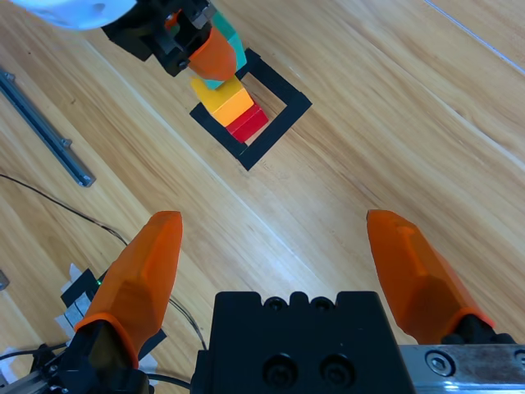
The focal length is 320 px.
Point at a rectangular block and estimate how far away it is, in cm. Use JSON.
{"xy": [250, 122], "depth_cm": 33.2}
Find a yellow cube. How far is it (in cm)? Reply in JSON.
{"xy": [228, 102], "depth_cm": 28.7}
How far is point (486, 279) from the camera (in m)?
0.306
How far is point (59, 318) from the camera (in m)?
0.405
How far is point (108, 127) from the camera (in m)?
0.404
